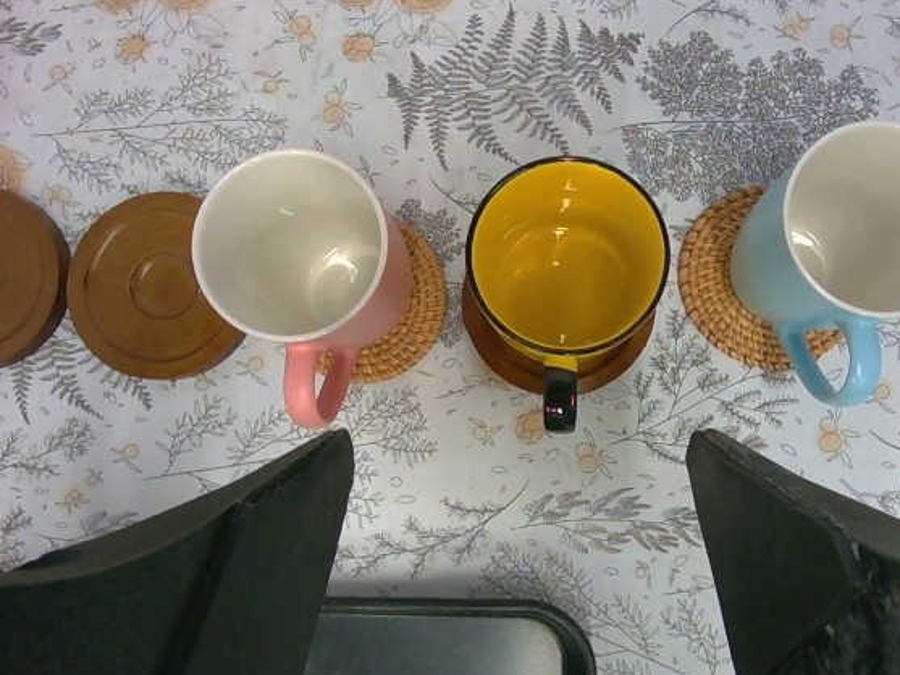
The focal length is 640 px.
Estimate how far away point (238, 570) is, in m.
0.092
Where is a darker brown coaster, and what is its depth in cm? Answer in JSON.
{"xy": [514, 367], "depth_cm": 35.5}
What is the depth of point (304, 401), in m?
0.267
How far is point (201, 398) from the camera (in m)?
0.365
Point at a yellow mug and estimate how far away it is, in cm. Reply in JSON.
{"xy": [569, 251], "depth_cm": 35.9}
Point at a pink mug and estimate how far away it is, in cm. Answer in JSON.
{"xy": [299, 254], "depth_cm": 33.6}
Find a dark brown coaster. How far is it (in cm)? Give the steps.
Location: (141, 312)
Opposite edges: (119, 205), (173, 378)
Size in the image = √((173 - 119)² + (378 - 205)²) = 181 px
Real size ≈ 10.7 cm
Depth = focal length × real size / size in the image = 640 × 10.7 / 181 = 37.8 cm
